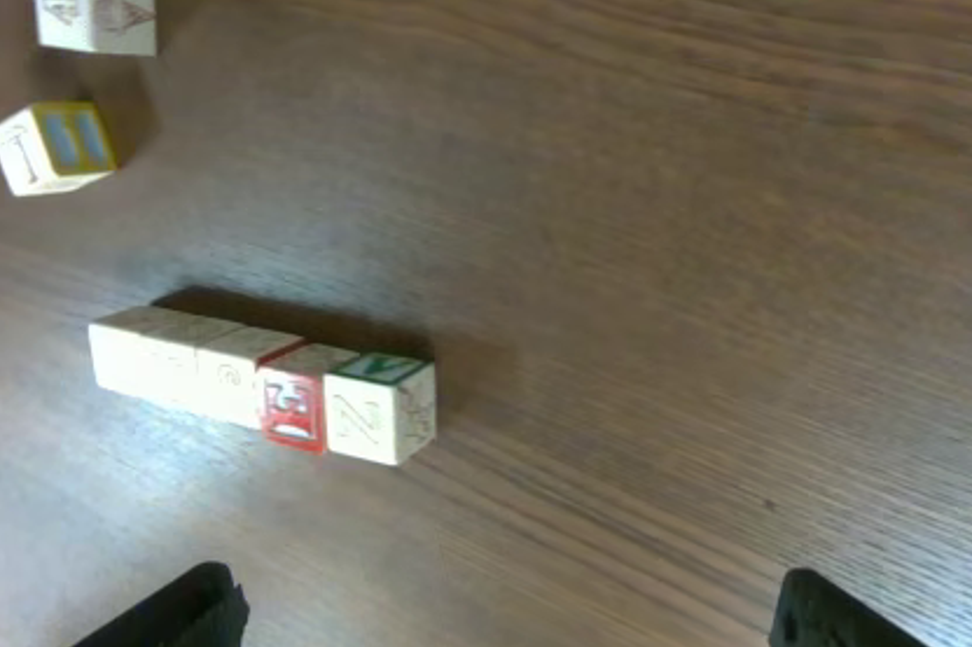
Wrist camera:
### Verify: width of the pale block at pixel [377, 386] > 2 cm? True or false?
true

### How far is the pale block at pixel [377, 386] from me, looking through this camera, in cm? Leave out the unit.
26

